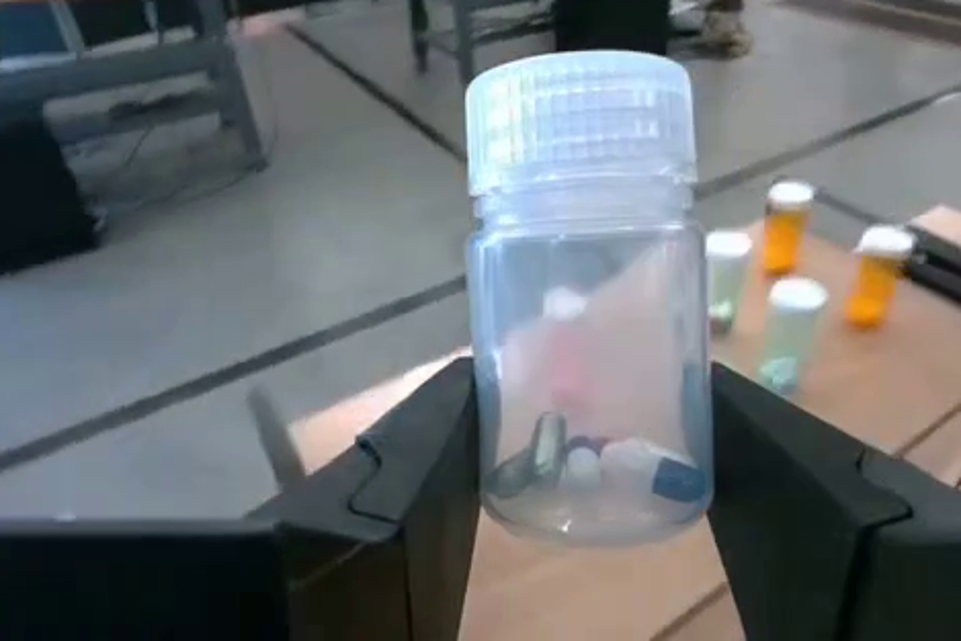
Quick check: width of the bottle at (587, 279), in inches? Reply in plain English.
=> 1.3 inches
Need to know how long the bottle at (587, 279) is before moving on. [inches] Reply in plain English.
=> Around 2.5 inches, longest side.
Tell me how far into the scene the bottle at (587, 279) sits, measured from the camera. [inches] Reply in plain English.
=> The bottle at (587, 279) sits about 3.4 inches away.
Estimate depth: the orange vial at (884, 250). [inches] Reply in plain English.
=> 14.9 inches or so.
